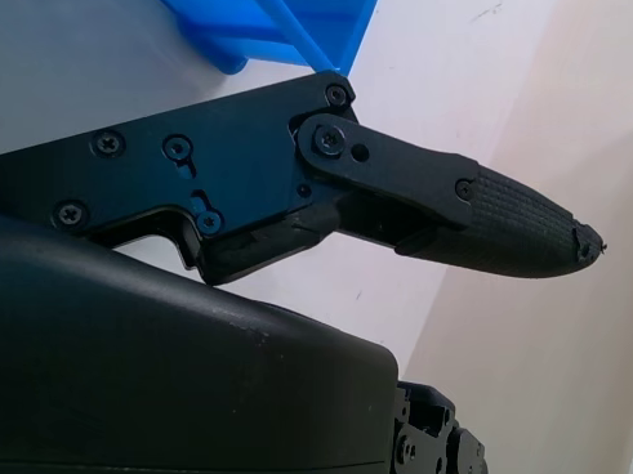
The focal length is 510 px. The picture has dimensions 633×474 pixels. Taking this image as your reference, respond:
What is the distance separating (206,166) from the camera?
0.265 ft

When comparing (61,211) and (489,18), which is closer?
(61,211)

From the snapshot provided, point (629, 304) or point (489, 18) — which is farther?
point (629, 304)

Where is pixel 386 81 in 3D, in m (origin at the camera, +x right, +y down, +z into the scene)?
(0.054, -0.121, 0.388)

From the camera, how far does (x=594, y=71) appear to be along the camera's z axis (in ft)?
2.553

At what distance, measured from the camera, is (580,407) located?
65.8 cm

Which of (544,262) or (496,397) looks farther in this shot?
(496,397)

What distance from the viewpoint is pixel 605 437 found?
2.079 feet

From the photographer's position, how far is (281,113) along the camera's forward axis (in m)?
0.086

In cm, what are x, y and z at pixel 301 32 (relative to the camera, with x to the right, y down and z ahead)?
(-0.6, -8.2, 20.1)

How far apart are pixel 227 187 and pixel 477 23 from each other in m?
0.493

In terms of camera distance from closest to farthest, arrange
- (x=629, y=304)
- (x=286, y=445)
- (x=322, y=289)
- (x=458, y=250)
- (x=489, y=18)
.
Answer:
(x=286, y=445) < (x=458, y=250) < (x=322, y=289) < (x=489, y=18) < (x=629, y=304)

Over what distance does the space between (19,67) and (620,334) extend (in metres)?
0.737

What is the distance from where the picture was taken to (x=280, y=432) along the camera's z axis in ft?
0.232

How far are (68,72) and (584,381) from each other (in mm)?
706

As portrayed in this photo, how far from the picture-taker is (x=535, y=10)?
62.3 centimetres

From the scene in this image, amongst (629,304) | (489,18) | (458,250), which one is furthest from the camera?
(629,304)

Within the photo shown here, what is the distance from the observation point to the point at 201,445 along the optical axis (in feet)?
0.211

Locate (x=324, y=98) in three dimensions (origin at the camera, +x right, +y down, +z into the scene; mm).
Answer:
(1, -24, 89)

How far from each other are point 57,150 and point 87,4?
0.161 meters

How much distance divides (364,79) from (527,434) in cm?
55.7

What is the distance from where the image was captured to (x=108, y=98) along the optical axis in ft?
0.721

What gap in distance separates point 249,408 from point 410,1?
39.2cm
